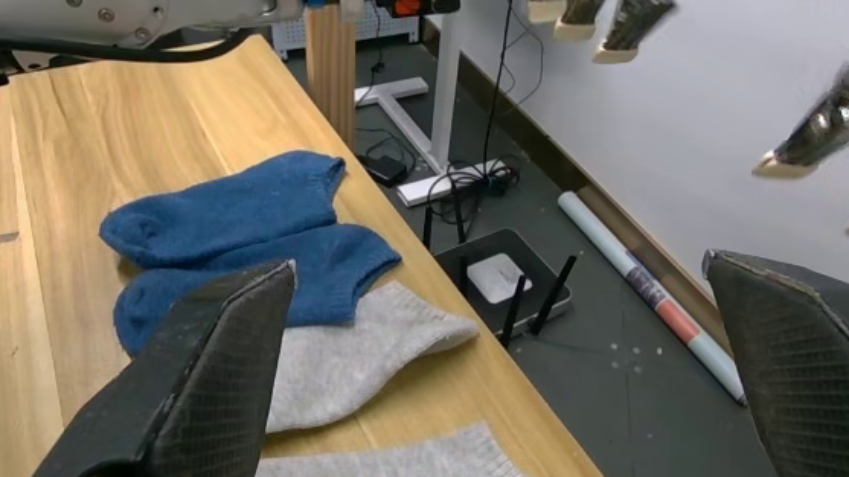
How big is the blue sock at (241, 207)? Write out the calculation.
Real span ≈ 17.5 cm
Edge pixels: (111, 246), (341, 178)
Span in pixels = √((341 - 111)² + (246 - 178)²) = 240 px
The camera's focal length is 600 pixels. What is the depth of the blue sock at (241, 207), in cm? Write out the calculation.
Distance = focal length × real span / span in pixels = 600 × 17.5 / 240 = 43.8 cm
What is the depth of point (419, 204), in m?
1.417
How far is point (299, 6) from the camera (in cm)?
30.3
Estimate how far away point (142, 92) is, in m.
0.573
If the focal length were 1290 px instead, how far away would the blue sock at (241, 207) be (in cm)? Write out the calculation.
Distance = focal length × real span / span in pixels = 1290 × 17.5 / 240 = 94.1 cm
